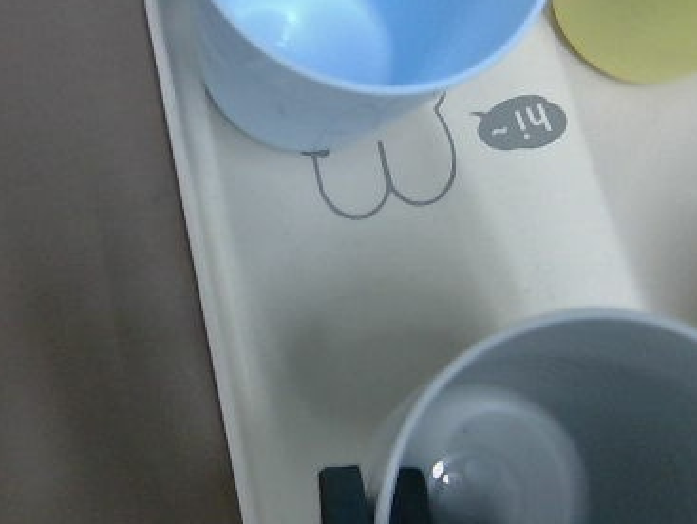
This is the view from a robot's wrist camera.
Estimate depth: pixel (234,232). Round it.
Answer: 24 cm.
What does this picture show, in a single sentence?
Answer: It shows a close view of a blue cup and a greyish cup on a pale printed tray, with dark gripper fingers at the rim of the greyish one.
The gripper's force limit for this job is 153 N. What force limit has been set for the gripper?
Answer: 153 N
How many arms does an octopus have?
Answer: An octopus has eight arms.
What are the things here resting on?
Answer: A pale printed tray
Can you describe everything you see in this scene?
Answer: A light blue cup and a greyish cup sit on a pale tray printed with a simple line drawing and a grey speech bubble saying "hi~", which appears upside down. Part of a yellow-green object shows in the top right corner, and a plain brownish-grey surface is on the left. Two dark gripper fingers are at the bottom, one on each side of the greyish cup's rim.
How far is the tray @ (238,374) from where the picture was taken? Round it.
Answer: 23 cm.
Does the IKEA cup @ (637,490) lie beyond 9.2 cm of the camera? Return a boolean.
Answer: True
